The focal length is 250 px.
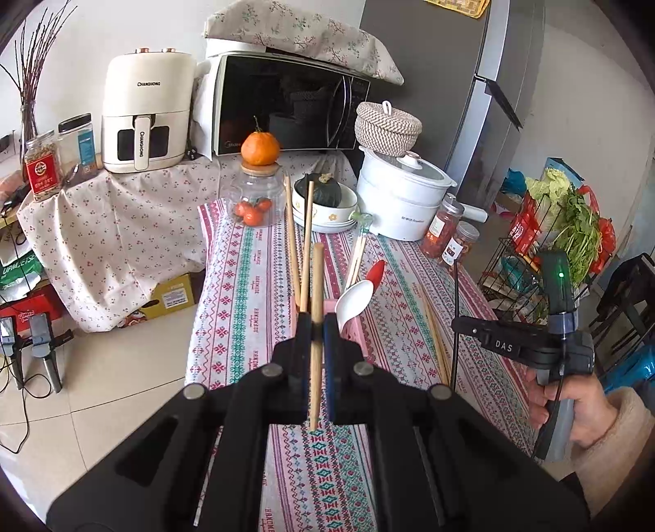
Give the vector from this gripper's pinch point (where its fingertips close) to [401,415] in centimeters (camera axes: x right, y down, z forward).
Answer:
(2.3, 0.8, -7.5)

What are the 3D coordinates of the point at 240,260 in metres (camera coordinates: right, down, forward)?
(-0.135, 0.006, 0.439)

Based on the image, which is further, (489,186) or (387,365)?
(489,186)

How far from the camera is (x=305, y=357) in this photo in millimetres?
86

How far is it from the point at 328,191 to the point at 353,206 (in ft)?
0.209

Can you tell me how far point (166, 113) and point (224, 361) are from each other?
0.516 metres

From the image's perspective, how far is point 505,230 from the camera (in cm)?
188.3

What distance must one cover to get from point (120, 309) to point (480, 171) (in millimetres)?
1208

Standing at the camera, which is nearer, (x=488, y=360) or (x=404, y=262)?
(x=488, y=360)

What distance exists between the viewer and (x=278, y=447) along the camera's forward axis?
21.9 centimetres

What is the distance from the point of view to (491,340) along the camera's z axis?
0.566 ft

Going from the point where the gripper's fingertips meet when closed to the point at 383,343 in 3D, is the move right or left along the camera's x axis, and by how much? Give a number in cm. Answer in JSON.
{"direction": "right", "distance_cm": 10.4}

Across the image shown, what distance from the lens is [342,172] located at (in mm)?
824

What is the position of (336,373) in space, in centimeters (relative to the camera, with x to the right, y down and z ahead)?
(0.7, 3.7, 7.5)

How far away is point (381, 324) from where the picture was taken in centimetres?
39.3

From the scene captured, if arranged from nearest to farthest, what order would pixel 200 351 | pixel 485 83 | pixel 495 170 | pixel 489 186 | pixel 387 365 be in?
pixel 200 351 < pixel 387 365 < pixel 485 83 < pixel 495 170 < pixel 489 186

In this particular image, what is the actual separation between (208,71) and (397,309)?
65.7cm

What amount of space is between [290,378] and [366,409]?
0.027m

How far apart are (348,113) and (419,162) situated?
0.814 feet

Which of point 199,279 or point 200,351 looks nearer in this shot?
point 200,351

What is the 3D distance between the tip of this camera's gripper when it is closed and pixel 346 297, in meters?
0.129

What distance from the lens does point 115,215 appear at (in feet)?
1.474

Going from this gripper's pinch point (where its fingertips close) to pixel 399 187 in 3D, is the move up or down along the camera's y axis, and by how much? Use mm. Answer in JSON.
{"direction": "up", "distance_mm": 183}

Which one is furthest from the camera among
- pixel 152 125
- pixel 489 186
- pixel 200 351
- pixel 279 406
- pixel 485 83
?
pixel 489 186

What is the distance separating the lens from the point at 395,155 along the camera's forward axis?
563 mm

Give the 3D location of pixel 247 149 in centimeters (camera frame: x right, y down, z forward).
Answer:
(-13.4, -21.2, 45.0)

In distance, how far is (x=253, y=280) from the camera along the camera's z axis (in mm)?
409
